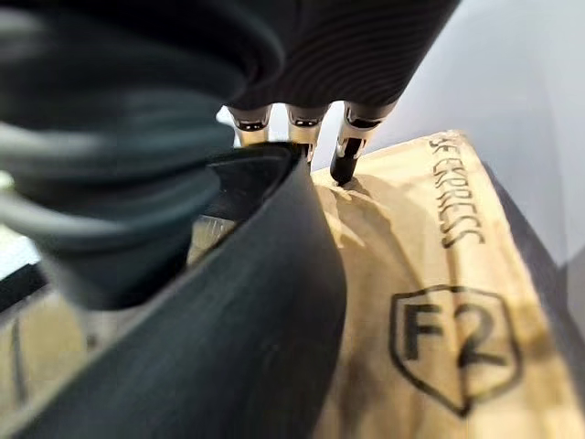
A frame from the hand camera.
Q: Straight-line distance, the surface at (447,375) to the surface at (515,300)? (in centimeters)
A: 3.4 cm.
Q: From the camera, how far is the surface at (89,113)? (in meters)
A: 0.046 m.
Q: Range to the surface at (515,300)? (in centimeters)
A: 9.3 cm.
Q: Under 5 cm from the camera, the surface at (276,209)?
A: No.
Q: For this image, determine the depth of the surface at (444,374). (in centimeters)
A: 8.7 cm.
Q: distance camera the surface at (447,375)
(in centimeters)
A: 8.7 cm.
